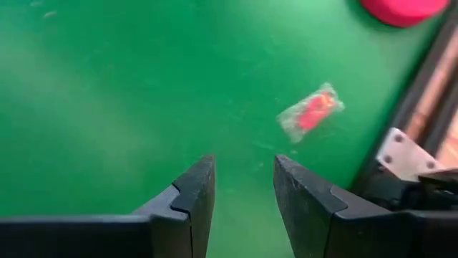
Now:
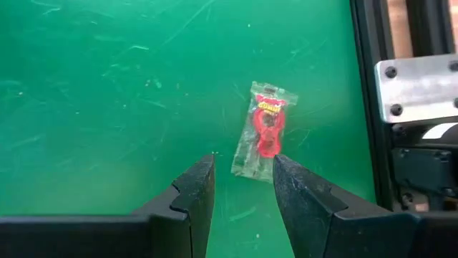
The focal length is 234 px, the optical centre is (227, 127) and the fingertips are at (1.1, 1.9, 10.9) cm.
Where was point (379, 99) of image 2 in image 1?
[383, 146]
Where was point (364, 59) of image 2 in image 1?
[390, 118]
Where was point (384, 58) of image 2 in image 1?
[400, 127]
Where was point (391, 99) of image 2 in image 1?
[389, 152]
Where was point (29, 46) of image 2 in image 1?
out of view
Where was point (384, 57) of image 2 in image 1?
[401, 127]
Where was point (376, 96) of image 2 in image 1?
[381, 144]
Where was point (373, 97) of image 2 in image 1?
[379, 145]
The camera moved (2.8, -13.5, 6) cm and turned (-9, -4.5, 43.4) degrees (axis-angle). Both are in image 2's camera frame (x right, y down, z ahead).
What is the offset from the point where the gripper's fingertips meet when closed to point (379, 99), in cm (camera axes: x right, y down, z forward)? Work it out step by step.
Same point in image 1: (383, 146)
Lens distortion: small
Without the rotation = (383, 146) rotated by (9, 4.5, -43.4) degrees = (369, -18)
Shift in y = -18 - 99 = -117 px
Pixels from centre = -18 - 127 = -145 px
Depth = (focal length · move down - pixels from centre · move ahead) / shift = (234 · (-13.5) - (-145) · 6) / (-117) = (-3159 - (-870)) / (-117) = -2289 / (-117) = 19.6 cm
Right of the camera ≈ 12.9 cm
Down from the camera ≈ -2.3 cm
Offset = (right, down, depth) - fingertips = (12.9, -2.3, 19.6) - (1.1, 1.9, 10.9) = (11.8, -4.2, 8.7) cm
Would closing now pinch that exact spot? no
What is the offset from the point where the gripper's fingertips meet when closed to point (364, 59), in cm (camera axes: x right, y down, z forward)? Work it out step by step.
Same point in image 1: (390, 118)
Lens distortion: small
Without the rotation = (390, 118) rotated by (9, 4.5, -43.4) degrees = (356, -49)
Shift in y = -49 - 59 = -108 px
Pixels from centre = -49 - 127 = -176 px
Depth = (focal length · move down - pixels from centre · move ahead) / shift = (234 · (-13.5) - (-176) · 6) / (-108) = (-3159 - (-1056)) / (-108) = -2103 / (-108) = 19.5 cm
Right of the camera ≈ 11.6 cm
Down from the camera ≈ -5.7 cm
Offset = (right, down, depth) - fingertips = (11.6, -5.7, 19.5) - (1.1, 1.9, 10.9) = (10.5, -7.6, 8.6) cm
Would closing now pinch that exact spot? no
